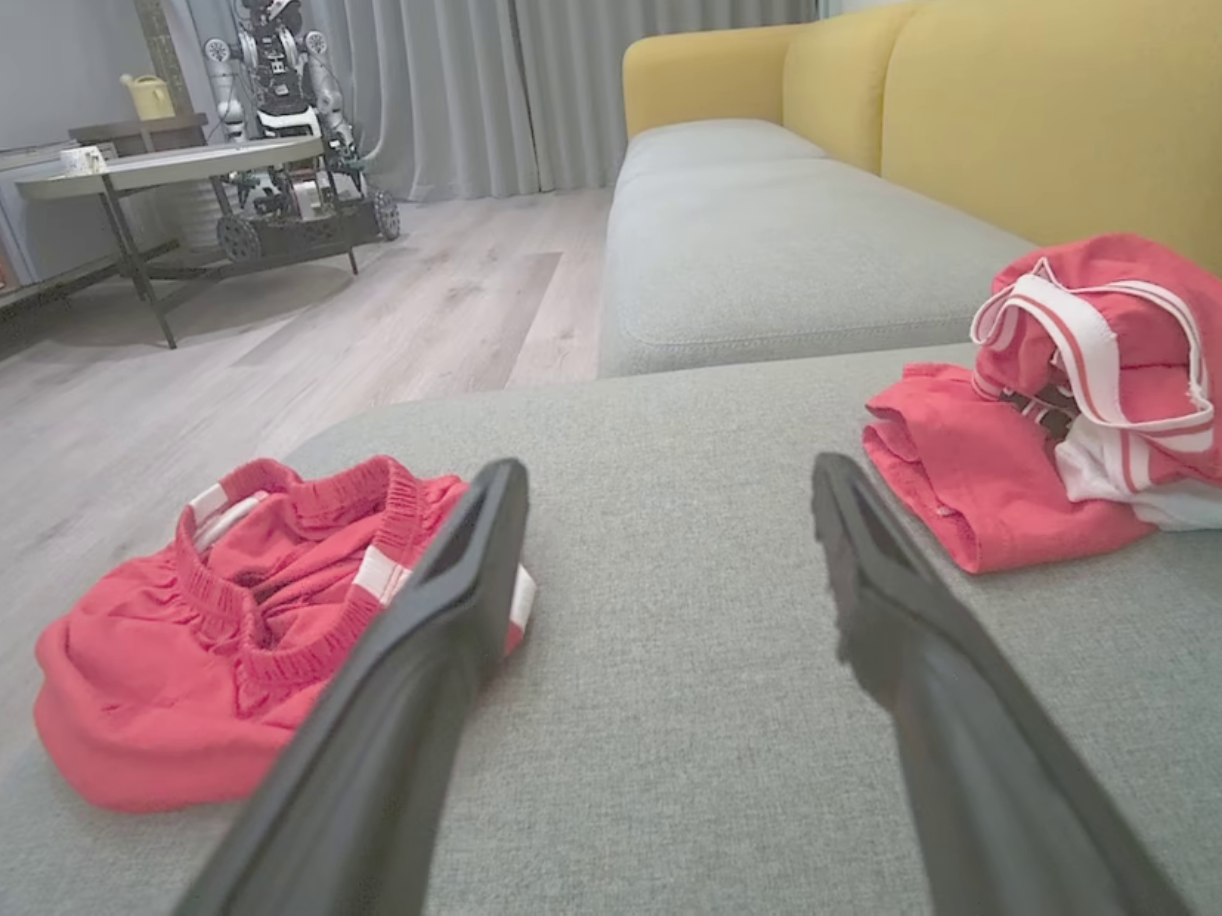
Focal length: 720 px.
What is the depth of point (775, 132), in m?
2.275
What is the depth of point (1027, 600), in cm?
29.2
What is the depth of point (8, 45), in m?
2.304
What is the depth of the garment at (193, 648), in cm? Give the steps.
Actual size ≈ 15.1 cm
Edge pixels: (85, 796), (317, 480)
Size in the image = √((317 - 85)² + (796 - 480)²) = 392 px
Distance = focal length × actual size / size in the image = 720 × 15.1 / 392 = 27.7 cm
